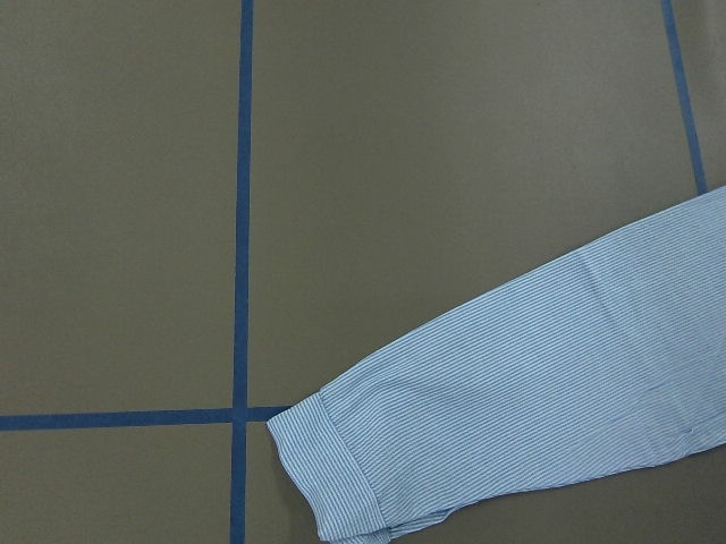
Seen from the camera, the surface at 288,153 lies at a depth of 426 millimetres.
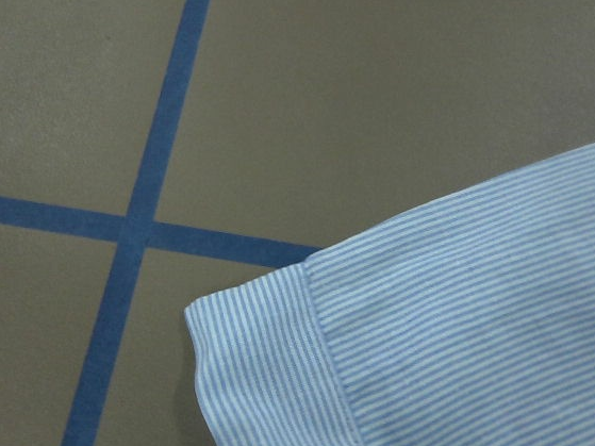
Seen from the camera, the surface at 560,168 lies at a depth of 192 millimetres.
